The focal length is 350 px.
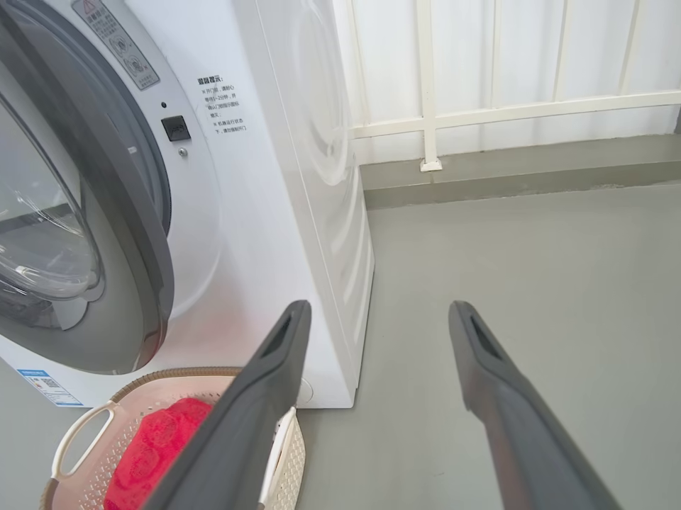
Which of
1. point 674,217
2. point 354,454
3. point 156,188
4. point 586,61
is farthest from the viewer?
point 586,61

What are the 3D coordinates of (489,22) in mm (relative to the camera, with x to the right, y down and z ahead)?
(453, -710, 1077)

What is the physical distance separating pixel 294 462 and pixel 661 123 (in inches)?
62.29

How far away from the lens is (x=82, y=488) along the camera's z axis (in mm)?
443

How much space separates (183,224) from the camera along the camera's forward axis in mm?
420

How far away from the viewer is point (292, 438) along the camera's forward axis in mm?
430

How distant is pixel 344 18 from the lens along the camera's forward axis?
43.85 inches

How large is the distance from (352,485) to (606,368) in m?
0.45

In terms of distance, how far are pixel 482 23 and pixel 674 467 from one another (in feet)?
3.95

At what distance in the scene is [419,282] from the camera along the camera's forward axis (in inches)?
32.71

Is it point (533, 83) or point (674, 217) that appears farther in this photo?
point (533, 83)

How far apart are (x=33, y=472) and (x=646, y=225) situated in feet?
4.68

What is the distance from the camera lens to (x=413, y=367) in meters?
0.62

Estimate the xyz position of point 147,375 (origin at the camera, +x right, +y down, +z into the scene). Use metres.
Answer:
(-0.291, 0.182, 0.536)

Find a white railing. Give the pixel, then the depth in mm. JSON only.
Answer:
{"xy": [552, 107], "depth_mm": 1111}

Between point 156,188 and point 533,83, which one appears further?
point 533,83

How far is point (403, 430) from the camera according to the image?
52.1cm

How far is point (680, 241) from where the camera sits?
2.509 feet
